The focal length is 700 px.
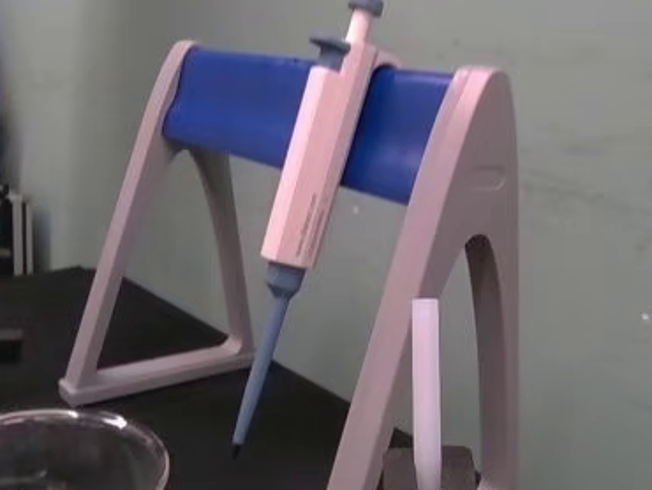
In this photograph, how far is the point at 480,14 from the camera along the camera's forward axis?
2.464 feet

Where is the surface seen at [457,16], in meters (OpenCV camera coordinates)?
(0.150, -0.261, 0.773)

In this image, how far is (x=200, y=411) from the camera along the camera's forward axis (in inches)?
21.36

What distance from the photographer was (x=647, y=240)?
64.0 cm

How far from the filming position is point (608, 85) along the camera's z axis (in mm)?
652

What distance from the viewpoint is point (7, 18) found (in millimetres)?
1730

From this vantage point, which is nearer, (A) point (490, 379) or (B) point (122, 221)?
(A) point (490, 379)

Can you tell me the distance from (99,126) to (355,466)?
4.113ft

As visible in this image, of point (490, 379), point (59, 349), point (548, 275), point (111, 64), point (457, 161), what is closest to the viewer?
point (457, 161)

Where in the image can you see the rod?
(427, 392)

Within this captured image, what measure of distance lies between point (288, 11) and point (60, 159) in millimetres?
816

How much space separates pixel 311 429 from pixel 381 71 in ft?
0.929

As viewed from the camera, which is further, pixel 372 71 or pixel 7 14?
pixel 7 14

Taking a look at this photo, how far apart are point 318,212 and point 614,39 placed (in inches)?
17.33

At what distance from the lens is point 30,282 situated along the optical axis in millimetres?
791

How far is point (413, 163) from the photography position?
0.339 meters

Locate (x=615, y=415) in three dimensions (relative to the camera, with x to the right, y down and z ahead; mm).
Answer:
(292, 172, 682)

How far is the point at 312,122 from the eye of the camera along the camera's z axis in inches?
13.74
